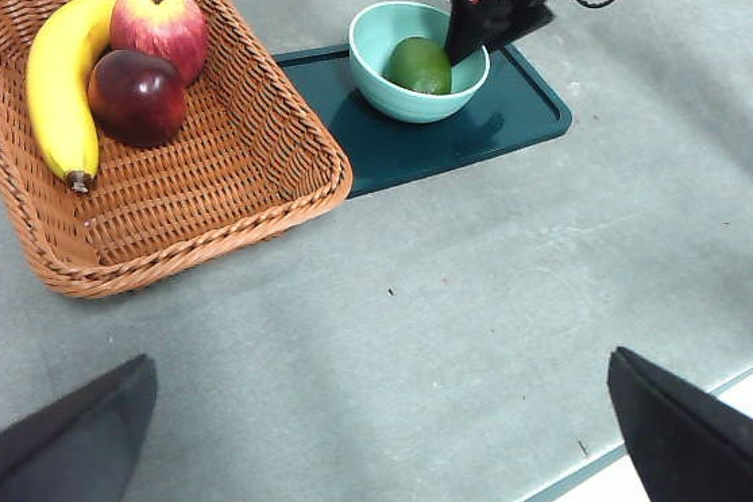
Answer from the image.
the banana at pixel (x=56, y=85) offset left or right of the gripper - left by 22 cm
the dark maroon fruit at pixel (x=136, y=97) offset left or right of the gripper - left by 16 cm
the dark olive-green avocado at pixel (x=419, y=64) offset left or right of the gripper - right by 3 cm
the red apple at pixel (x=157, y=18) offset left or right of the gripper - left by 16 cm
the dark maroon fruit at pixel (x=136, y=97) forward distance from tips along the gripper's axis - 30 cm
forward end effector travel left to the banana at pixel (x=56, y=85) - 31 cm
